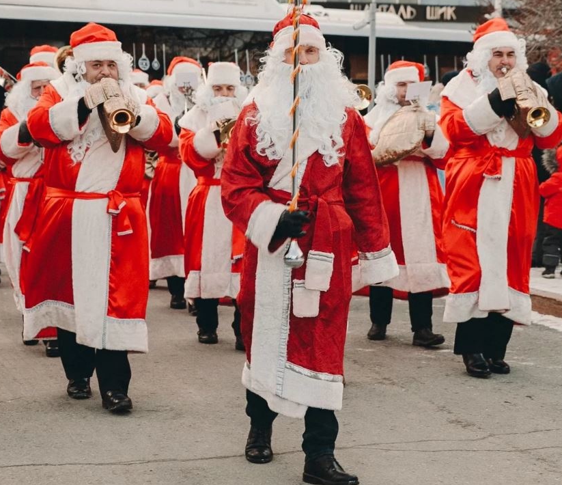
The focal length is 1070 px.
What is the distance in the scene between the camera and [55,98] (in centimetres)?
601

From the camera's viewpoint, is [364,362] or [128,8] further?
[128,8]

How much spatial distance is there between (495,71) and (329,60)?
7.43 feet

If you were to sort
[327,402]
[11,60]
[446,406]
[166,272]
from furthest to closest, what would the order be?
[11,60] → [166,272] → [446,406] → [327,402]

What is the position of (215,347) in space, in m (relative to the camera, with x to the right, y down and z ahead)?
(-0.48, 0.77, 7.84)

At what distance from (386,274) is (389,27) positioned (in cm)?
1438

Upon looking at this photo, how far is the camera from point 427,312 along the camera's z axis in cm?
799

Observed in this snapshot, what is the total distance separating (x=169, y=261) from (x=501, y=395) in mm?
4435

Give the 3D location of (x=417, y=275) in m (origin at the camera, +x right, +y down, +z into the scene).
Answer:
(1.01, 0.24, 7.92)

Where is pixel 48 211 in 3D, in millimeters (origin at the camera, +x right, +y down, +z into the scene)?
(-1287, -172, 5920)

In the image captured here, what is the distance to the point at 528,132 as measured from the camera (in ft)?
21.8

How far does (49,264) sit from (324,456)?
2.13 m

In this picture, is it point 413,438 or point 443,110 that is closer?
point 413,438

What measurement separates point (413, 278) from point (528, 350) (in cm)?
98

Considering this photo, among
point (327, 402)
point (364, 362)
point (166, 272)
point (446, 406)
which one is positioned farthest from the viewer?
point (166, 272)

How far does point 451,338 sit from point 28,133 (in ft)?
11.5

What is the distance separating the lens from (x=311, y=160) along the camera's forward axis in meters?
4.71

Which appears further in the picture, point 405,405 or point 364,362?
point 364,362

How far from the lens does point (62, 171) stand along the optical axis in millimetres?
5858

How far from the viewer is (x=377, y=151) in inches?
307

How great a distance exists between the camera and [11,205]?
854 centimetres

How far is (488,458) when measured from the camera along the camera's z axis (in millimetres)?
5047

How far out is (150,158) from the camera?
10905 millimetres
